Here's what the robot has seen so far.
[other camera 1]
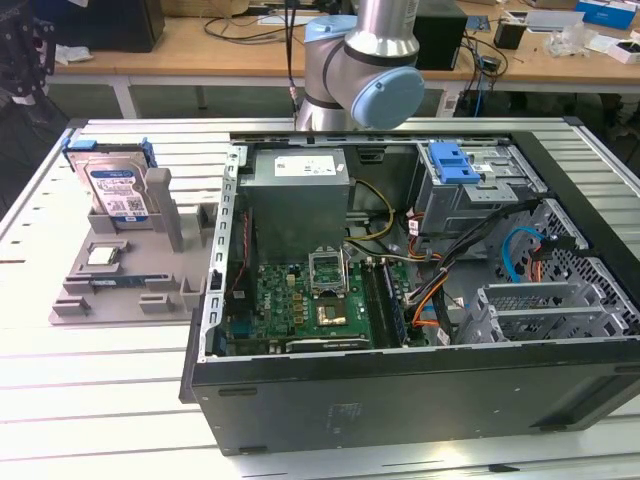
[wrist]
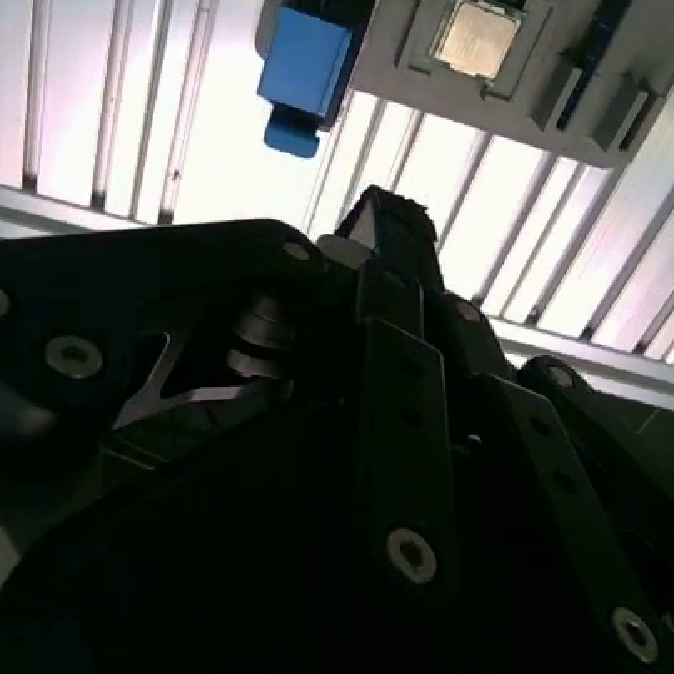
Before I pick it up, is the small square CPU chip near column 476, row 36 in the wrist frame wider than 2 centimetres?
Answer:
yep
